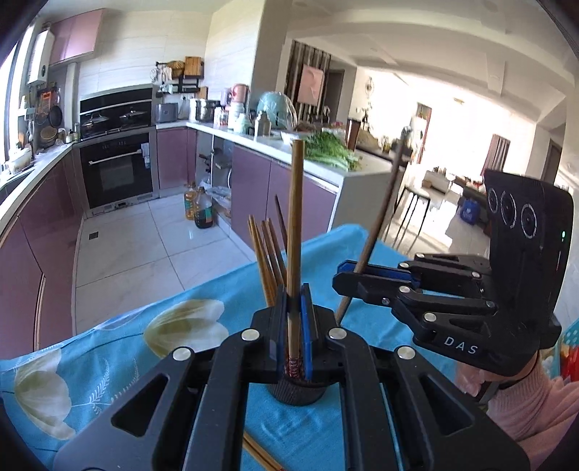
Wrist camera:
Operator: i need the depth for the black cup at 296,393
I need it in centimeters.
Robot: About 18.7 centimeters from the camera.
Operator: Which has the lower depth value, pixel 297,53 or the blue cloth at 203,308?
Robot: Closer: the blue cloth at 203,308
Operator: Estimate the camera's range to pixel 270,360. I need it in centimeters.
Robot: Around 6.9 centimeters.
Operator: Guess how far pixel 462,125 is from the lens. I need it in centimeters.
Robot: The camera is 367.4 centimeters from pixel 462,125.
